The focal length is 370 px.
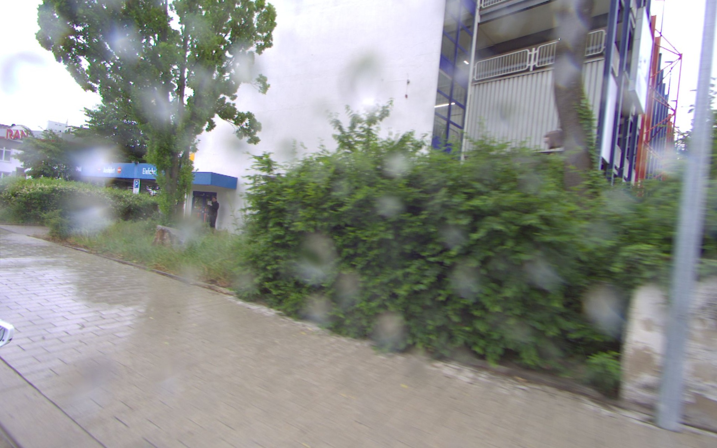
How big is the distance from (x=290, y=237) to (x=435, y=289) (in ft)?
7.44

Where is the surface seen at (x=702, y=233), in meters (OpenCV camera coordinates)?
(3.13, -0.01, 3.36)

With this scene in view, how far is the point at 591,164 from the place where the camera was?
19.7 feet

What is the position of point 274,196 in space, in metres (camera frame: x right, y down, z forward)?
(-1.30, -0.55, 5.61)

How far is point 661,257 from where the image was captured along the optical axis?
11.0 feet

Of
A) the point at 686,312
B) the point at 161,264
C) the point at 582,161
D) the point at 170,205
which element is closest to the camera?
the point at 686,312

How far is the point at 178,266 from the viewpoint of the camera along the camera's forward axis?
7398mm

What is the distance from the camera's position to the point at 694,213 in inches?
122

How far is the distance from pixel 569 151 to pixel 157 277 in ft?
23.6

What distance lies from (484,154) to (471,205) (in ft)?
2.08

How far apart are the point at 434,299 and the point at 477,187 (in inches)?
53.9

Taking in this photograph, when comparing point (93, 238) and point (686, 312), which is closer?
point (686, 312)

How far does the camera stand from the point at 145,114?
10976 millimetres

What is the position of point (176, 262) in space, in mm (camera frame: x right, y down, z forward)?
(-3650, 539, 7308)

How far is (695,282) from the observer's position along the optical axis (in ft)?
10.3

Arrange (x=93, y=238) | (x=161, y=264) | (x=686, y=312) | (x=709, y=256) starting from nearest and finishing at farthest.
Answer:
(x=686, y=312)
(x=709, y=256)
(x=161, y=264)
(x=93, y=238)

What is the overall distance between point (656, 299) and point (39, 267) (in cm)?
916

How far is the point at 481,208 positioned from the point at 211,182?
1584cm

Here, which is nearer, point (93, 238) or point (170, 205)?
point (93, 238)

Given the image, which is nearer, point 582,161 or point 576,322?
point 576,322

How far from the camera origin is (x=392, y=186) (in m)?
4.55

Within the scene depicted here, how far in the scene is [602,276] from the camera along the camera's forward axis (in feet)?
17.6

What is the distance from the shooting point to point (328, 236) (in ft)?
16.7
